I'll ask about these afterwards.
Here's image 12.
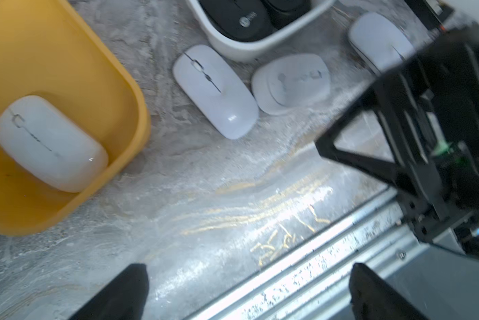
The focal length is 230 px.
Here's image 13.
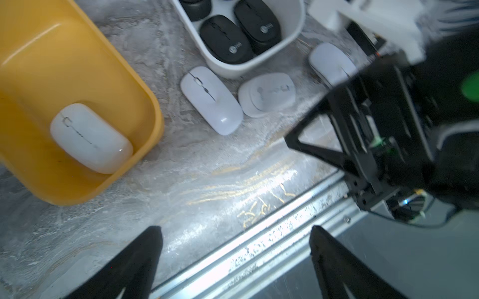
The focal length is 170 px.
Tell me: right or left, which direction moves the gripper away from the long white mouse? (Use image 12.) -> left
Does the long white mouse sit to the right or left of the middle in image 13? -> right
